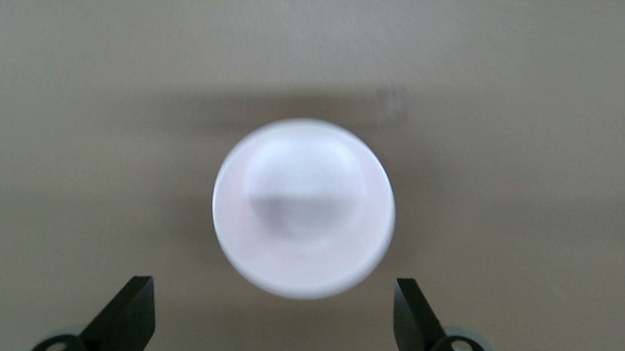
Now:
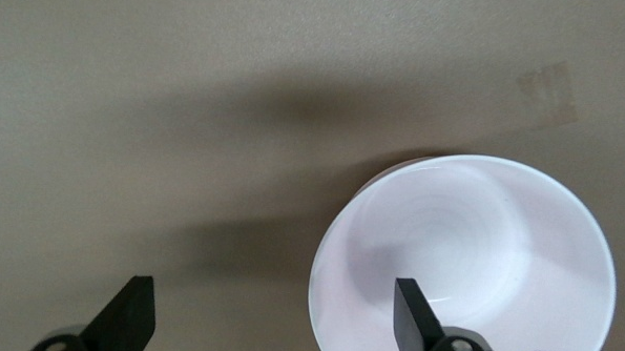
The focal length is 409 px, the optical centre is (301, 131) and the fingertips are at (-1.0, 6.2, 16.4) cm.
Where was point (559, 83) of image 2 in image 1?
[400, 96]
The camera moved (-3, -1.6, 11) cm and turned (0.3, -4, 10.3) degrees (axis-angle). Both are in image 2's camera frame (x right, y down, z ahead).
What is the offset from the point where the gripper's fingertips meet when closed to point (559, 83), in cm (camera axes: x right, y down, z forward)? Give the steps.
Match in image 1: (400, 96)
Lens distortion: small
With the camera's turn undone = (400, 96) rotated by (-0.3, 4, -10.3) degrees = (423, 77)
Shift in x = 423 - 559 = -136 px
Pixels from centre = 423 - 301 = 122 px
Depth = (focal length · move right - pixels from centre · move ahead) / shift = (409 · (-3) - 122 · 11) / (-136) = (-1227 - 1342) / (-136) = -2569 / (-136) = 18.9 cm
Right of the camera ≈ 12.1 cm
Down from the camera ≈ -2.3 cm
Offset = (right, down, depth) - fingertips = (12.1, -2.3, 18.9) - (-1.0, 6.2, 16.4) = (13.1, -8.5, 2.5) cm
Between the fingers? no
